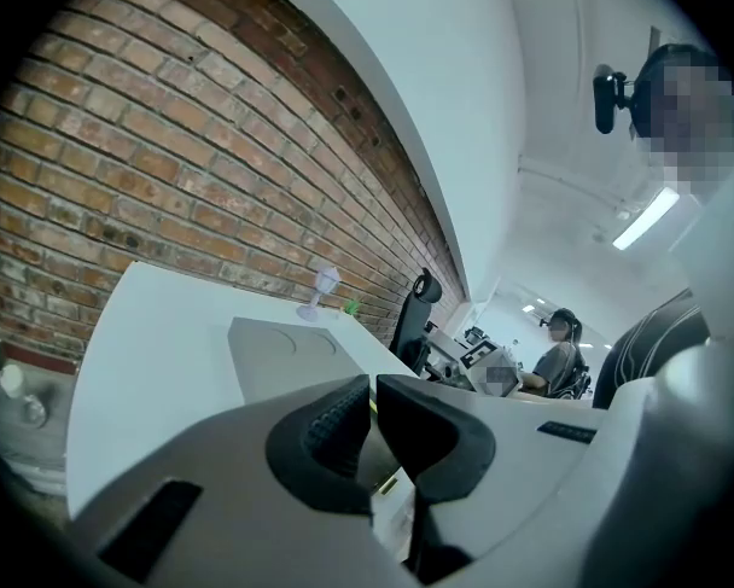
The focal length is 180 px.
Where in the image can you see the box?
[284,349]

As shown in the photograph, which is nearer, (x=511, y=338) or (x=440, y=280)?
(x=440, y=280)

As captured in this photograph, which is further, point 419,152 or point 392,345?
point 392,345

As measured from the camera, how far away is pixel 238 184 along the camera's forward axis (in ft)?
1.09

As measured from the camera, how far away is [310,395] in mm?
76

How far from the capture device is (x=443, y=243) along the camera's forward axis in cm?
125.6

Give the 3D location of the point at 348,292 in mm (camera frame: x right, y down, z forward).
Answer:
(-84, -5, 809)

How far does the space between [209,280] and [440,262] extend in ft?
4.68

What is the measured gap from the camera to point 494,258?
250.3 cm

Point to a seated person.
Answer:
(563, 356)

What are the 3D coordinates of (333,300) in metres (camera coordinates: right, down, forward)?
(-0.141, 0.026, 0.767)

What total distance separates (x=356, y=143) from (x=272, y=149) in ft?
0.86

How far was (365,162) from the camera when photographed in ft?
1.70

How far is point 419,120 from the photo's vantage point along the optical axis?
394 mm

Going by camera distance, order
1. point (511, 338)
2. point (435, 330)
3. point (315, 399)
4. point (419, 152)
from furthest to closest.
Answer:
point (511, 338)
point (435, 330)
point (419, 152)
point (315, 399)

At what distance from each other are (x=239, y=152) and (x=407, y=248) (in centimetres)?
83.5

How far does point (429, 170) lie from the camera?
0.58m

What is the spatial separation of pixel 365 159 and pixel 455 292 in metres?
2.21

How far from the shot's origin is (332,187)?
50.1 centimetres
